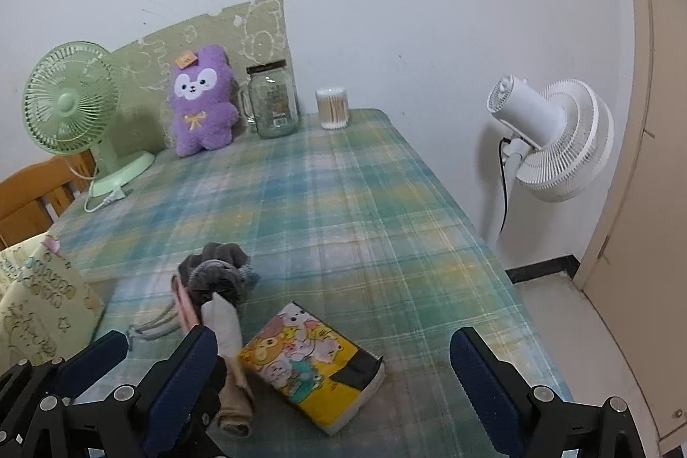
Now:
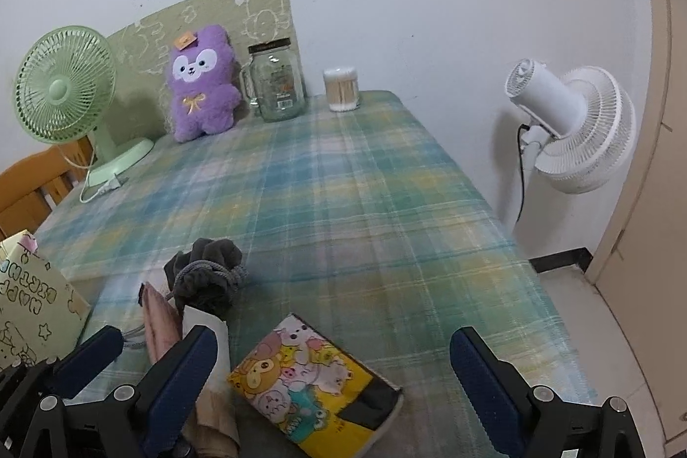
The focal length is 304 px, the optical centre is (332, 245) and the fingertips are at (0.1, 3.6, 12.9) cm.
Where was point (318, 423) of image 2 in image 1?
[315, 384]
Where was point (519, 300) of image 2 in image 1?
[487, 292]
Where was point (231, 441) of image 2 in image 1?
[249, 402]
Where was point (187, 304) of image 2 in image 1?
[202, 296]
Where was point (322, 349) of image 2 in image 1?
[317, 328]
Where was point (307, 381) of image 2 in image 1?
[305, 354]
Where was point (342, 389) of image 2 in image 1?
[334, 359]
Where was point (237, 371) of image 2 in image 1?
[247, 348]
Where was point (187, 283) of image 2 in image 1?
[202, 278]
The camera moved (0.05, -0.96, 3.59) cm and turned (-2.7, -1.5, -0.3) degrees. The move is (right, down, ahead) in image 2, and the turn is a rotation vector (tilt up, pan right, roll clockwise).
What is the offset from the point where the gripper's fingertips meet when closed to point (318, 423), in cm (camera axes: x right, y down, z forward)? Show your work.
Match in image 1: (315, 384)
Lens distortion: too large to triangulate
Depth ≈ 11.1 cm
Right of the camera ≈ -0.6 cm
Down from the camera ≈ 7.4 cm
Offset = (right, down, depth) - fingertips = (-0.6, 7.4, 11.1) - (0.1, 3.6, 12.9) = (-0.7, 3.8, -1.8) cm
Between the fingers? no
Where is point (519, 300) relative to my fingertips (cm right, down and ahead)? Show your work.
Match in image 1: (487, 292)
Lens distortion: too large to triangulate
Depth ≈ 16.6 cm
Right of the camera ≈ 12.0 cm
Down from the camera ≈ 3.5 cm
Offset = (right, down, depth) - fingertips = (12.0, 3.5, 16.6) - (0.1, 3.6, 12.9) = (11.9, -0.1, 3.7) cm
Between the fingers? no
